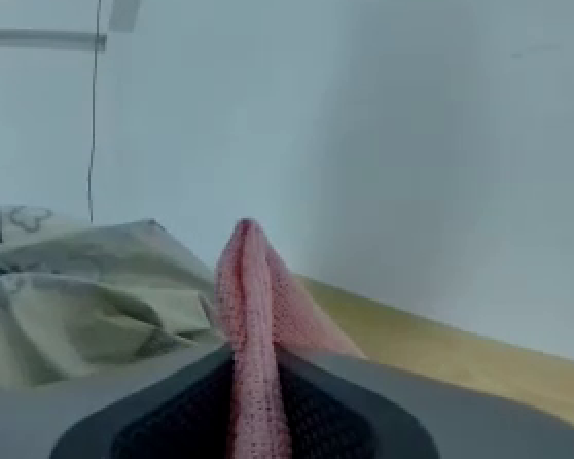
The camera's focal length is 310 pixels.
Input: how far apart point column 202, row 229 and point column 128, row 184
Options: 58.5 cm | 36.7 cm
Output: 58.5 cm
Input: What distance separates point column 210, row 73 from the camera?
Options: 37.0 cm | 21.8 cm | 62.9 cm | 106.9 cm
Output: 62.9 cm
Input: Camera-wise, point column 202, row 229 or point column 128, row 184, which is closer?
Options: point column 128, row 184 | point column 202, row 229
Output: point column 202, row 229
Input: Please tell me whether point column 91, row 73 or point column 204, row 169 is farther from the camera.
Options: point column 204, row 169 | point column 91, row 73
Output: point column 91, row 73
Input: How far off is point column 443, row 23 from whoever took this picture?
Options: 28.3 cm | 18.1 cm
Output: 28.3 cm
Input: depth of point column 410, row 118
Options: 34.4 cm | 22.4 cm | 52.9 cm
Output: 34.4 cm
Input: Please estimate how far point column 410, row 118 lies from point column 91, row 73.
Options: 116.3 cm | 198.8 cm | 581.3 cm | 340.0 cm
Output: 116.3 cm
